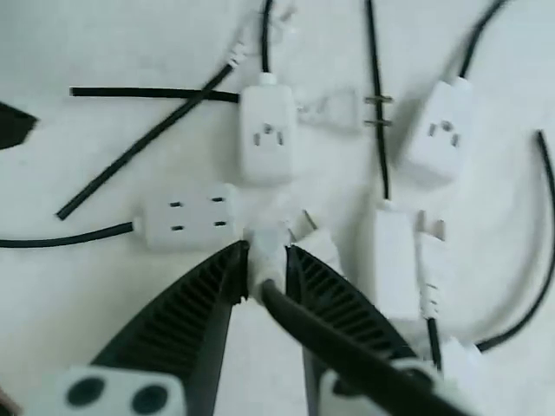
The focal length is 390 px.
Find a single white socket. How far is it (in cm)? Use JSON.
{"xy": [266, 133], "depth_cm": 19.9}
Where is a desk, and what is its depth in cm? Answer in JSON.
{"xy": [88, 303], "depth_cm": 20.7}
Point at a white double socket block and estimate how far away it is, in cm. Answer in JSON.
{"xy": [186, 221], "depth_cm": 21.4}
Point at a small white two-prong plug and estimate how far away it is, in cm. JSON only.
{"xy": [266, 237], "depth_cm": 13.4}
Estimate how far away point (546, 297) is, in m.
0.194
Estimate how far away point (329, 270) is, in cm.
11.6
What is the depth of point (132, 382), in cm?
7.3
